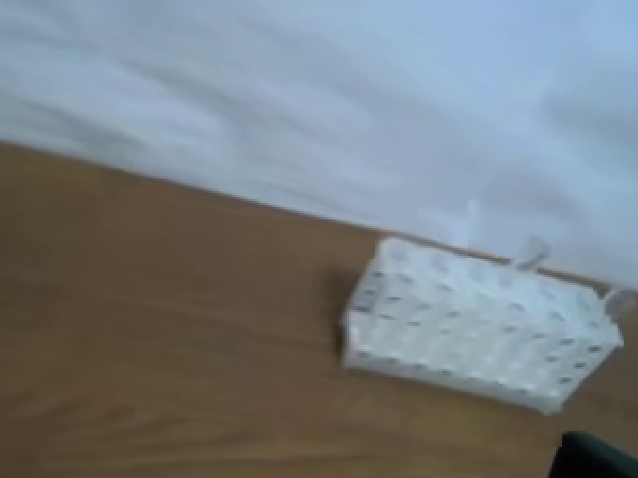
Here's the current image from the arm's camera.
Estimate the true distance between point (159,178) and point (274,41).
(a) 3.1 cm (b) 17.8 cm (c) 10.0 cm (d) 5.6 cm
(b)
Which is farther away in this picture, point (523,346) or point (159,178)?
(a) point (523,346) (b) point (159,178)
(b)
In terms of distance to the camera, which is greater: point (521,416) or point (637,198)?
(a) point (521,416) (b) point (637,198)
(b)
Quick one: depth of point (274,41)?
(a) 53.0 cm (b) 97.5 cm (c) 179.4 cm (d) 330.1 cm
(a)
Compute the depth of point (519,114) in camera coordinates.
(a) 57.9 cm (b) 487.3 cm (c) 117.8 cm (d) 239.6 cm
(a)
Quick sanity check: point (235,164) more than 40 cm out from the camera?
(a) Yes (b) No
(a)
